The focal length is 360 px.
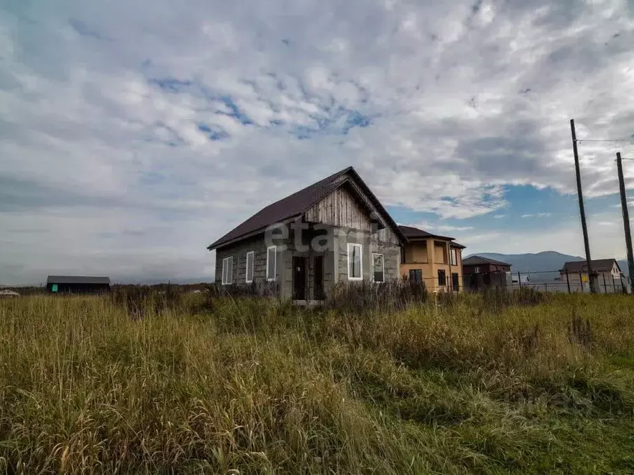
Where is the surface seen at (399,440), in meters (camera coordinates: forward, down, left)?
(3.45, 1.94, -0.79)

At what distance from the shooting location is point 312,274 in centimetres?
1531

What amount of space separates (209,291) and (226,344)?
9946 millimetres

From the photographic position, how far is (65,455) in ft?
9.24

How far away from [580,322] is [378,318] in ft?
16.8

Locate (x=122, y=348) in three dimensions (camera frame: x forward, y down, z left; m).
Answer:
(5.22, 1.59, 2.77)

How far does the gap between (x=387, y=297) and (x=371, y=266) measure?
6290 millimetres

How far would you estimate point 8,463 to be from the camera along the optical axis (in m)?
3.00

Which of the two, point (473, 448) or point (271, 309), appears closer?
point (473, 448)

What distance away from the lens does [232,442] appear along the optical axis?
316 centimetres

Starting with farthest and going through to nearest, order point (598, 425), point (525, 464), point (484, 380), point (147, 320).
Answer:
point (147, 320), point (484, 380), point (598, 425), point (525, 464)

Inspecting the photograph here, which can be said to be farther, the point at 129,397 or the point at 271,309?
the point at 271,309

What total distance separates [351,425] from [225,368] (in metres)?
1.80

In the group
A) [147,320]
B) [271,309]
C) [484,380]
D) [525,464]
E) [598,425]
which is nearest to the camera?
[525,464]

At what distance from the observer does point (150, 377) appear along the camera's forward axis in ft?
13.5

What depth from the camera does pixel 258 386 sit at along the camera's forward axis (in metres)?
4.00

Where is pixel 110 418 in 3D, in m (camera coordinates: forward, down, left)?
(3.34, 1.66, 1.89)

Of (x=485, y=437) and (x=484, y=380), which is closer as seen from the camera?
(x=485, y=437)

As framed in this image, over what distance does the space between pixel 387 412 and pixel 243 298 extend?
8.07 meters

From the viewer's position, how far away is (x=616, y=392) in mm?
4954

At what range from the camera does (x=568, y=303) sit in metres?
13.6

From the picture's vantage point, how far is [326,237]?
14.9 metres

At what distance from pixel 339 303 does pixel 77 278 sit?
144 ft
